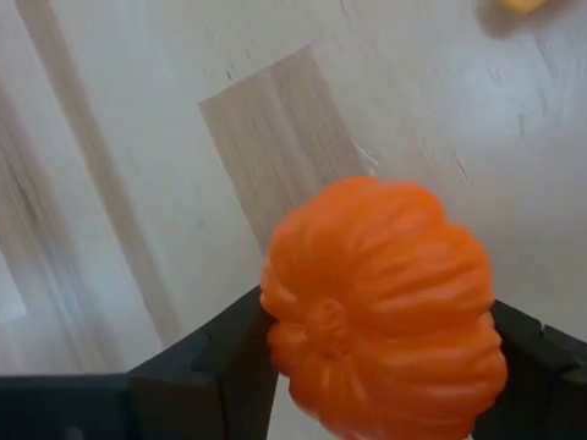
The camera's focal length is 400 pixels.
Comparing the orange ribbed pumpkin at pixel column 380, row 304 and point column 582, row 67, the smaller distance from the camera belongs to the orange ribbed pumpkin at pixel column 380, row 304.
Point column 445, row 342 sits 6.6 cm from the camera.
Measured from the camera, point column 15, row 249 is 14.3 cm away.
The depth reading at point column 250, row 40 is 11.9 cm.
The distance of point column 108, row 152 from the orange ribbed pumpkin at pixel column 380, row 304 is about 10.4 cm.
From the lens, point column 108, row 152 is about 13.2 cm away.
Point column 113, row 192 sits 13.3 cm from the camera.
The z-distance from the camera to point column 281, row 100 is 11.8 cm.
